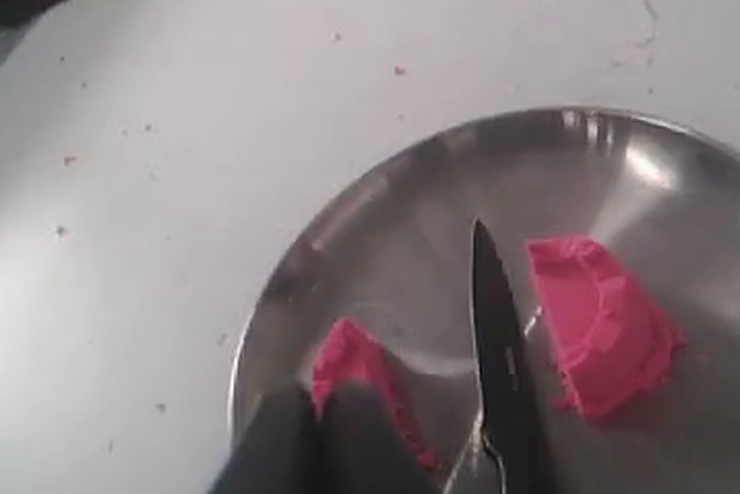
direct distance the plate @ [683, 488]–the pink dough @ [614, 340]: 2.3 inches
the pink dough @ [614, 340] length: 2.6 inches
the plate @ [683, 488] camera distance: 14.9 inches
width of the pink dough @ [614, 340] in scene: 1.6 inches
